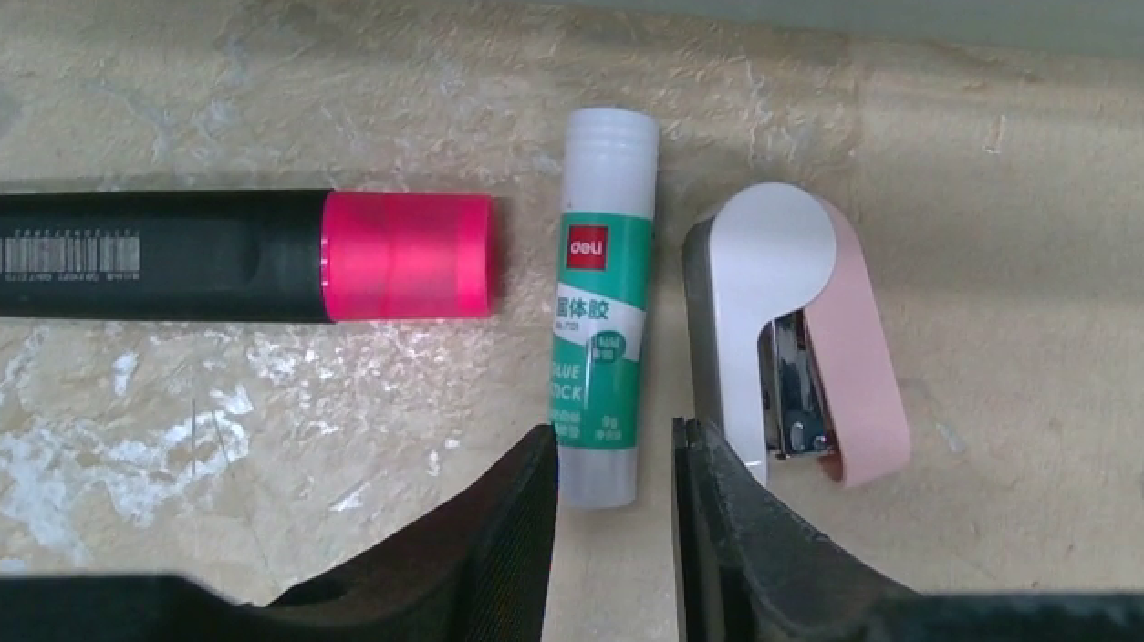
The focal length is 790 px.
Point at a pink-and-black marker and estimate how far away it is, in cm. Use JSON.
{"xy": [157, 256], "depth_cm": 15.3}
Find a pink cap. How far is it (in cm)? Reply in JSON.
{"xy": [405, 241], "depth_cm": 15.7}
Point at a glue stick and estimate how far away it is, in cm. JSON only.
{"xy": [613, 134], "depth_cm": 16.1}
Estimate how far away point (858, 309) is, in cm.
15.9
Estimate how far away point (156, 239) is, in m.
0.153
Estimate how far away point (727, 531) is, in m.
0.096
